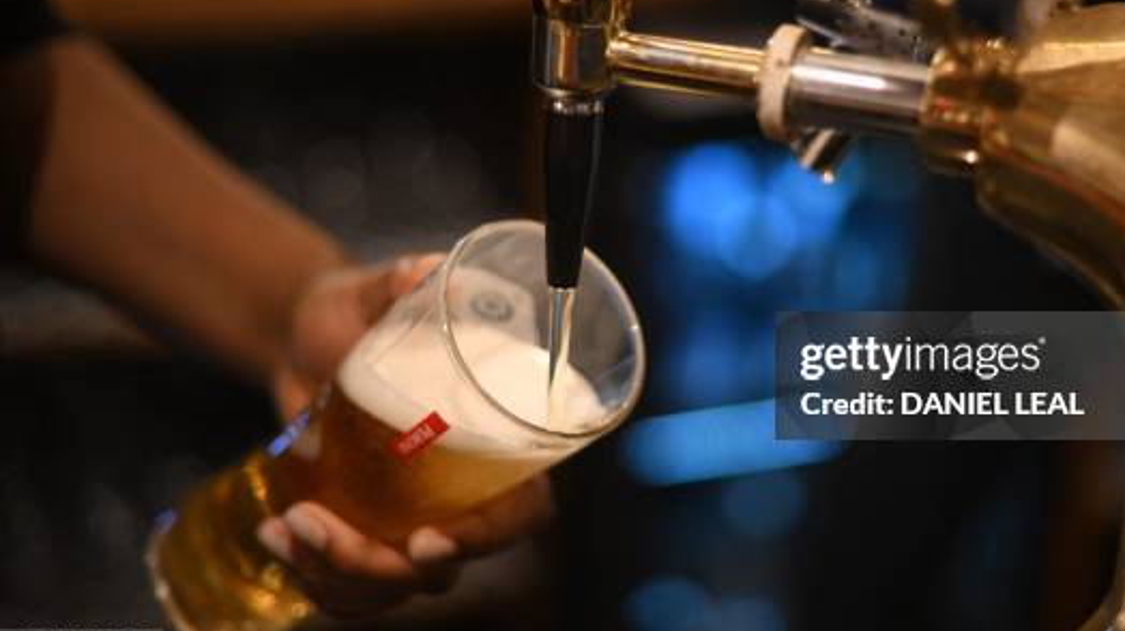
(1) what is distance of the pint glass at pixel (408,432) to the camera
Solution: roughly 31.9 inches
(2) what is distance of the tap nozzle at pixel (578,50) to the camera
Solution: roughly 26.2 inches
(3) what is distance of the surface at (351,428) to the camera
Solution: roughly 33.0 inches
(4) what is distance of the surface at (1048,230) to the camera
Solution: roughly 25.1 inches
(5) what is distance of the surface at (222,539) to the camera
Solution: roughly 36.3 inches
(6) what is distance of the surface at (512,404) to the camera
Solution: roughly 31.8 inches
